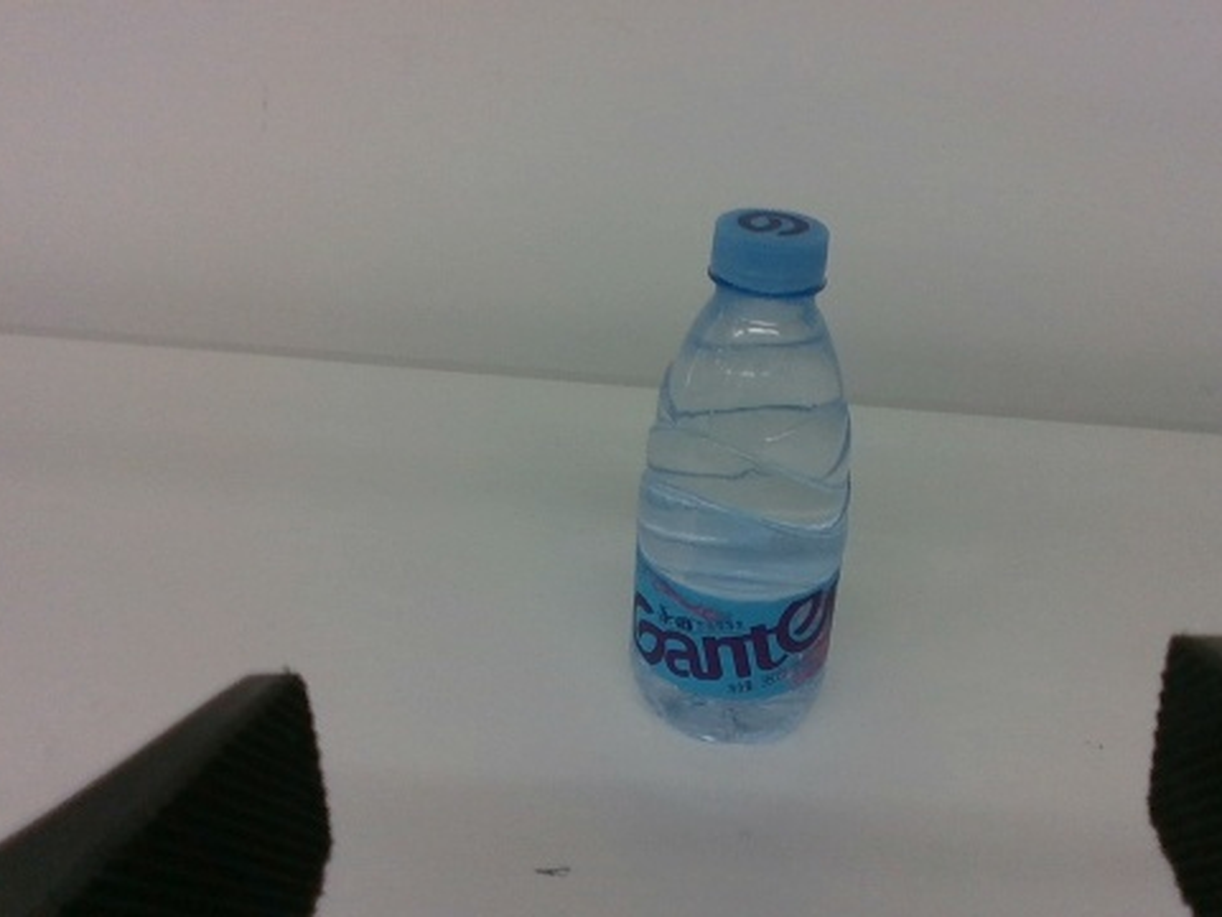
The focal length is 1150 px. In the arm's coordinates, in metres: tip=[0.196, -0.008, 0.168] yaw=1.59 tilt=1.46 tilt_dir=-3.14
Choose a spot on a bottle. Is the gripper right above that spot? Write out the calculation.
Bottle: at (744, 480)
Going straight down, the gripper lands: below the image
Offset right in the image ≈ 0.015 m
Offset up in the image ≈ 0.201 m
Image right, in the arm's axes = (cos(yaw), sin(yaw)) = (cos(1.59), sin(1.59)) = (-0.019, 1.000)
Image up, in the arm's axes = (-sin(yaw), cos(yaw)) = (-1.000, -0.019)
Move = offset right · image right + offset up · image up = 0.015 · (-0.019, 1.000) + 0.201 · (-1.000, -0.019) = (-0.201, 0.011) m
Target = tip + move = (0.196, -0.008) + (-0.201, 0.011) = (-0.005, 0.003) m
Length of the move = √((-0.201)² + 0.011²) = 0.201 m
Lined up (within 0.02 m)? 0.201 ≥ 0.02, so no
